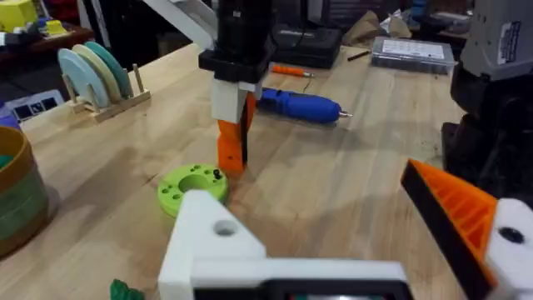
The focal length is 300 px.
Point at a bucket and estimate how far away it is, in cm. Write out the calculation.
Position in the image: (22, 191)
Opposite edges: (24, 135), (24, 243)
Span in pixels = 243 - 135 = 108 px
Actual span ≈ 12.0 cm
Distance from the camera = focal length * actual span / span in pixels = 300 * 12.0 / 108 = 33.3 cm
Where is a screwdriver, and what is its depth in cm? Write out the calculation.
Position in the image: (313, 108)
Opposite edges: (302, 119), (307, 94)
Span in pixels = sqrt((307 - 302)^2 + (119 - 94)^2) = 25 px
Actual span ≈ 4.7 cm
Distance from the camera = focal length * actual span / span in pixels = 300 * 4.7 / 25 = 56.4 cm
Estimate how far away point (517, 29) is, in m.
0.32
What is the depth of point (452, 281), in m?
0.31
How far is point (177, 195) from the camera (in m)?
0.38
